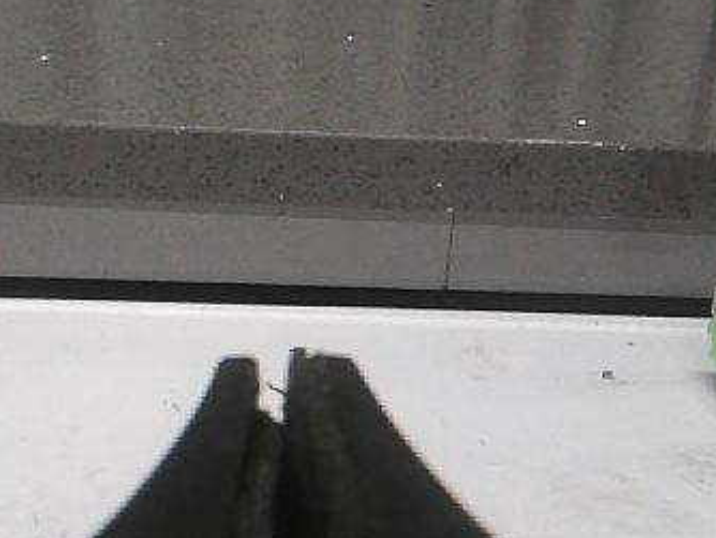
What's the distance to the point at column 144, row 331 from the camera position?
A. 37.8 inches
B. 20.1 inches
B.
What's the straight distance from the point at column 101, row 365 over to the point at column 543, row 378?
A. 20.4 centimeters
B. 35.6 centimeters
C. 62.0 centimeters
A.
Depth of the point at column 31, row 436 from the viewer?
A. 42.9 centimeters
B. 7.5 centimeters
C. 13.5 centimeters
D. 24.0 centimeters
A.
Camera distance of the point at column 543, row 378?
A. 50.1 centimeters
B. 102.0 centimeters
A.
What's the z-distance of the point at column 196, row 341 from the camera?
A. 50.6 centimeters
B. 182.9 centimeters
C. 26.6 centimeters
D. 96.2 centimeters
A.
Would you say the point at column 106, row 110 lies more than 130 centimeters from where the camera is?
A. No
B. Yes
A.
